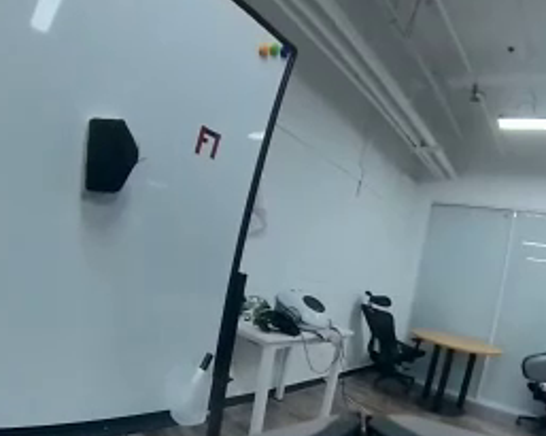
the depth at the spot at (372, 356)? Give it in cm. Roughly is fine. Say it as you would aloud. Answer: three hundred forty-one centimetres
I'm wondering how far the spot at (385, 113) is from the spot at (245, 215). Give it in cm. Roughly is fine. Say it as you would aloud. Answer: two hundred fifty-nine centimetres
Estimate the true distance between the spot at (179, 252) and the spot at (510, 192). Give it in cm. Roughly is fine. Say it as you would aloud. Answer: four hundred three centimetres
